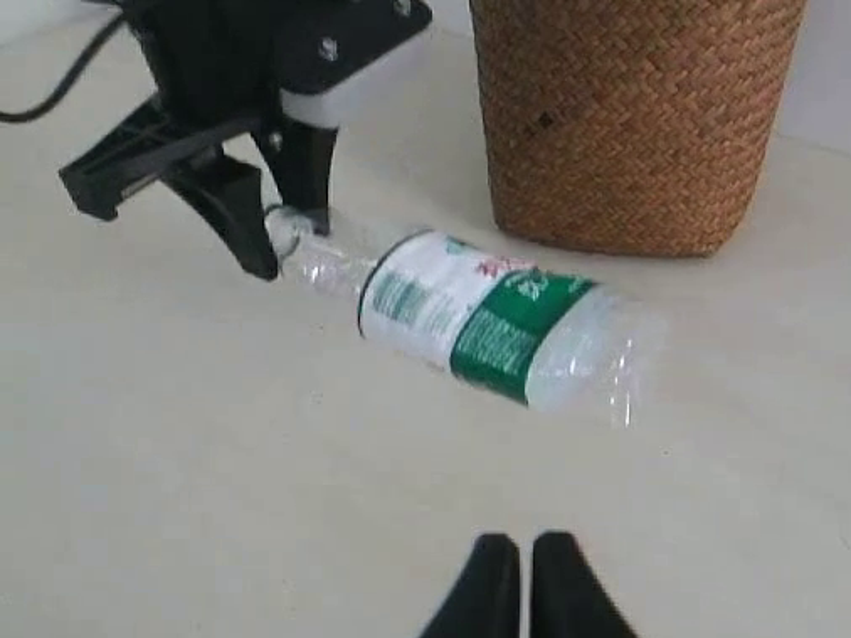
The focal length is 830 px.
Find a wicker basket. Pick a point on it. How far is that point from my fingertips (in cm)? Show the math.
Where the fingertips would meet: at (531, 588), depth ~ 12.0 cm
Wicker basket: at (629, 110), depth ~ 49.3 cm
Ahead = object depth - fingertip depth = 49.3 - 12.0 = 37.3 cm
Right of the fingertips ~ 5.7 cm
Down from the fingertips ~ -18.5 cm
Straight-line distance = sqrt(ahead**2 + right**2 + down**2) = sqrt(37.3**2 + 5.7**2 + (-18.5)**2) = 42.0 cm
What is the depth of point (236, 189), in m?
0.35
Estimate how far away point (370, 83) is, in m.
0.33
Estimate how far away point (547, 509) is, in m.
0.43
